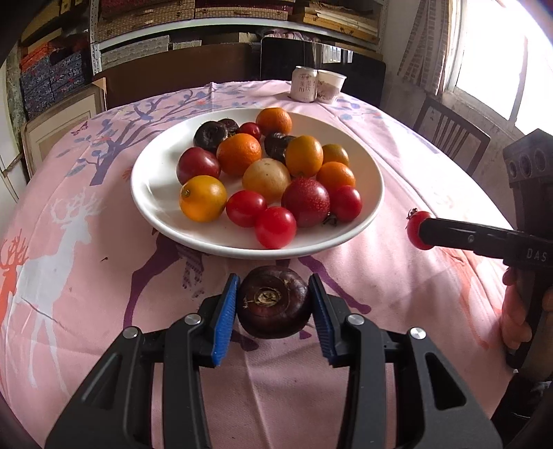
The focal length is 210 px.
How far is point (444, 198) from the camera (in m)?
0.248
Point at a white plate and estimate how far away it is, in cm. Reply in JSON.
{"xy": [154, 183], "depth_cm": 18.0}
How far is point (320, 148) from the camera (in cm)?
18.2
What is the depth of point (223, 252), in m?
0.121
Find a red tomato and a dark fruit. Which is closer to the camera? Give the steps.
Red tomato: pixel (275, 225), depth ≈ 13.6 cm
Dark fruit: pixel (273, 301), depth ≈ 10.3 cm
Comparison: 10.3 < 13.6
Closer: dark fruit
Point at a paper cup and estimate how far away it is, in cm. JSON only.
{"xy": [331, 81], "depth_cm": 42.1}
